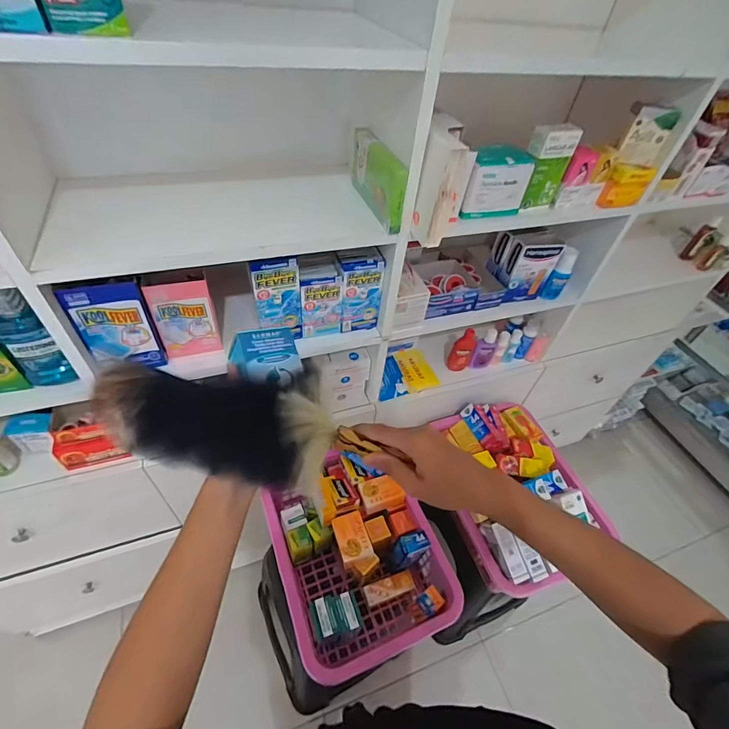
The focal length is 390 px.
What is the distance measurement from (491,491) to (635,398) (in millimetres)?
1713

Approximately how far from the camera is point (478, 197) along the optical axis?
614mm

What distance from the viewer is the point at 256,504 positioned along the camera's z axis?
1.266m

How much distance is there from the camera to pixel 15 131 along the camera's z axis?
540mm

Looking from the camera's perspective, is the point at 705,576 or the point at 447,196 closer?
the point at 447,196

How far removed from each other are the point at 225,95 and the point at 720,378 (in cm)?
198.1

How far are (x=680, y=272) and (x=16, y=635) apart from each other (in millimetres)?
2110

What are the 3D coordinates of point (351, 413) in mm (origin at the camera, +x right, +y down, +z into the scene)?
(-30, 113, 905)

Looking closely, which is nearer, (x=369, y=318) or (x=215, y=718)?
(x=369, y=318)

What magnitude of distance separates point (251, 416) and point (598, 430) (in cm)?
167.2

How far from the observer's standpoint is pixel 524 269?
0.795 meters

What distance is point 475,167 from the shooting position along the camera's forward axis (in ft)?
1.889

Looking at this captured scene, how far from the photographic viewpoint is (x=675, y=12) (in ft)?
2.057

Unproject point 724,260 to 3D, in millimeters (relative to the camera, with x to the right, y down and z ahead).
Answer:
(925, -268, 1010)

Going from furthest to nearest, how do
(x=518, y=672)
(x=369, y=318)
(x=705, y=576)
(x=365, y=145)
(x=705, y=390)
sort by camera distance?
(x=705, y=390)
(x=705, y=576)
(x=518, y=672)
(x=369, y=318)
(x=365, y=145)

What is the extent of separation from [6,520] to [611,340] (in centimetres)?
192.6

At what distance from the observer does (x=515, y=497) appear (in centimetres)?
35.5

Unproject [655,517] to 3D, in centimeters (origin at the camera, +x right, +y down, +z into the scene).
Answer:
(117.1, 61.5, 158.6)

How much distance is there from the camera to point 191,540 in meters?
0.340

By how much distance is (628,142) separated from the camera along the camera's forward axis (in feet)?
2.178

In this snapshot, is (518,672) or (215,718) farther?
(518,672)

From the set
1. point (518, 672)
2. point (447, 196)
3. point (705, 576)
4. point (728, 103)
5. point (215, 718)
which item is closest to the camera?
point (447, 196)

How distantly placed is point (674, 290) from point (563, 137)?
3.042ft
